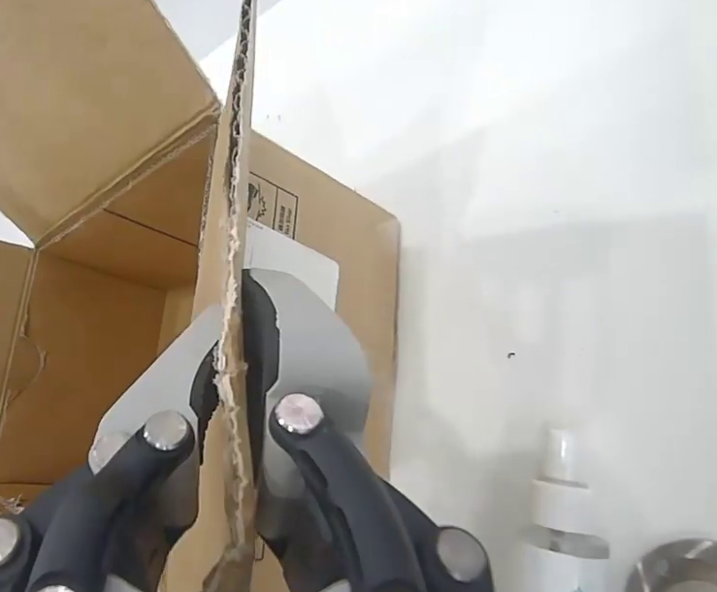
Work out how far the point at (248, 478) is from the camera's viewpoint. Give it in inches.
4

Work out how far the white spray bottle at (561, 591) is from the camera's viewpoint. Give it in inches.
8

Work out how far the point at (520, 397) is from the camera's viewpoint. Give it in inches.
11

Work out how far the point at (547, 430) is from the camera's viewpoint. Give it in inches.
10

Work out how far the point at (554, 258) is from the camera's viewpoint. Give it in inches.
11

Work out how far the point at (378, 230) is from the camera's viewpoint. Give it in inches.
12

